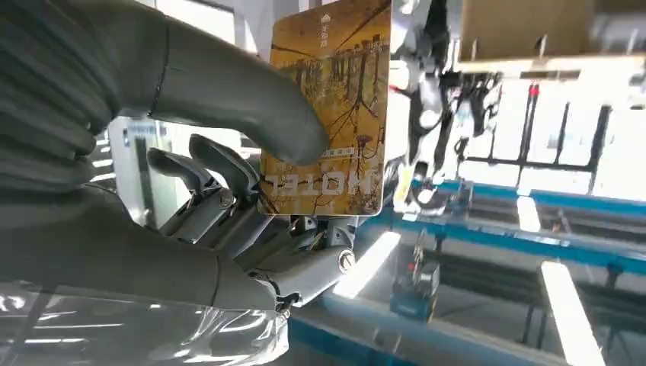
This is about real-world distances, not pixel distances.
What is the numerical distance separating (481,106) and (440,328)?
251.9 centimetres

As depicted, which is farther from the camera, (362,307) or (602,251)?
(602,251)

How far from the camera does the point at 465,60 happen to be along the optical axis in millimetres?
2278

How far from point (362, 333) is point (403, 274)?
1.916ft

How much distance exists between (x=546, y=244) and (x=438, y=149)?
2.70 meters

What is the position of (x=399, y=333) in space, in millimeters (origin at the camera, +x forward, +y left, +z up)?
(2383, -553, -1074)

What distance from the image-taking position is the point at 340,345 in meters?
2.26

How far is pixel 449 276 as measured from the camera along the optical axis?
343.1 cm

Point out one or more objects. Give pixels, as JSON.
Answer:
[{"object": "yellow hotel card", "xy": [329, 107]}]

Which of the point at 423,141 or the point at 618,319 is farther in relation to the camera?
the point at 618,319

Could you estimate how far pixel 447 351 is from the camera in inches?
87.95

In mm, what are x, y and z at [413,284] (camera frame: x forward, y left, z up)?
(2224, -608, -665)

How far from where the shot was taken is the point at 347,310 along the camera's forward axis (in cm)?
256.1

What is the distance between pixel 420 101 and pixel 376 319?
5.283 ft

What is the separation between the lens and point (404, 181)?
6.854ft

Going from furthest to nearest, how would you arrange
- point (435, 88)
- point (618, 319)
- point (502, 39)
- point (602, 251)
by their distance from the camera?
point (602, 251), point (618, 319), point (502, 39), point (435, 88)

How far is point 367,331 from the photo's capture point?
98.50 inches

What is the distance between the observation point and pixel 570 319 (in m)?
2.34
